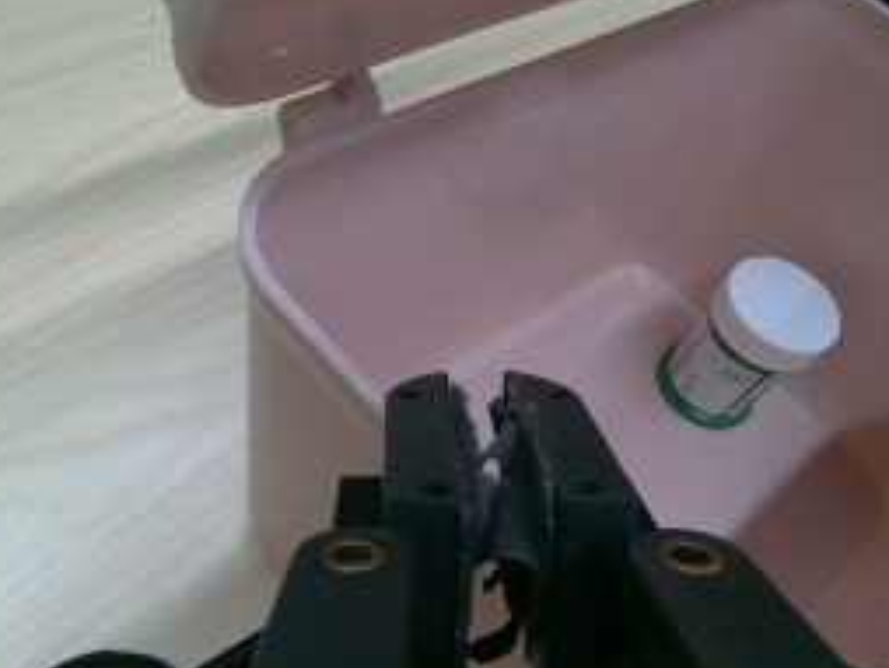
(1) How far is the white round cap at (775, 316) located from the lid at (271, 40)?
Solution: Approximately 7 inches
(2) Would the white round cap at (775, 316) go between two walls 3 inches apart?
Solution: Yes
(3) Please report the distance between the lens and the lid at (271, 40).
Solution: Approximately 5 inches
